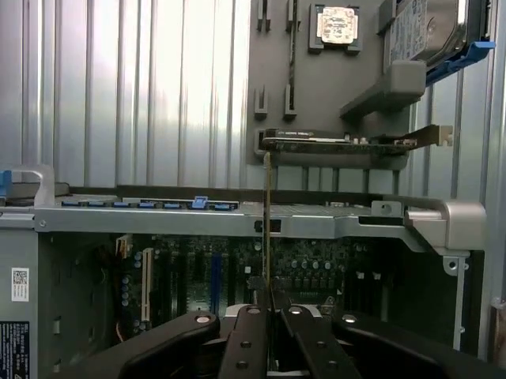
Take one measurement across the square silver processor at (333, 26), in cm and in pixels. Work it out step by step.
Real size: about 4.9 cm
Opposite edges: (318, 26), (357, 26)
Size in pixels = 357 - 318 = 39 px
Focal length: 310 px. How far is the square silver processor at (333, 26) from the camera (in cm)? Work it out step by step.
Distance from the camera = focal length * real size / size in pixels = 310 * 4.9 / 39 = 38.9 cm
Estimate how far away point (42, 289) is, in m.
0.24
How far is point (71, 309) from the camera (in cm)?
28.5
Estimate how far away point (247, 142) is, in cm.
39.2
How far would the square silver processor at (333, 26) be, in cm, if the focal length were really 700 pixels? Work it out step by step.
Distance from the camera = focal length * real size / size in pixels = 700 * 4.9 / 39 = 87.9 cm
